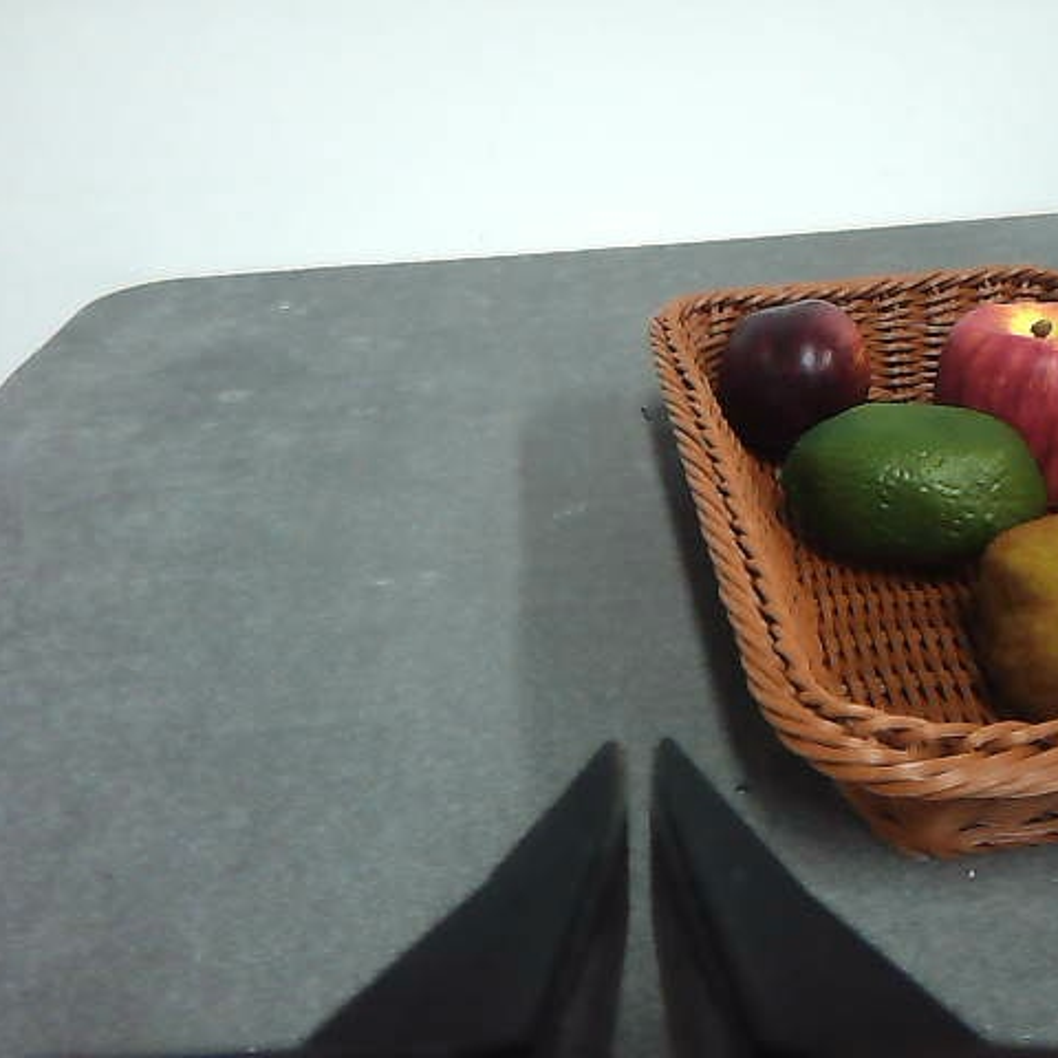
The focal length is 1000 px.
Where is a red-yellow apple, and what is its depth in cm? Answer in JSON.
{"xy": [1048, 382], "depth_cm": 33.6}
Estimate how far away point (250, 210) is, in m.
0.665
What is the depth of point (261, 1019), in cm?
22.6
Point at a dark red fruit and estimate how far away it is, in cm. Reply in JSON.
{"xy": [794, 366], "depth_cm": 38.0}
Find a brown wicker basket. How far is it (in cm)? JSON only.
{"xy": [889, 730], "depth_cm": 20.9}
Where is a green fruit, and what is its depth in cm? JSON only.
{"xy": [911, 477], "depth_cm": 31.2}
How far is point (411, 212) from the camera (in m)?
0.680
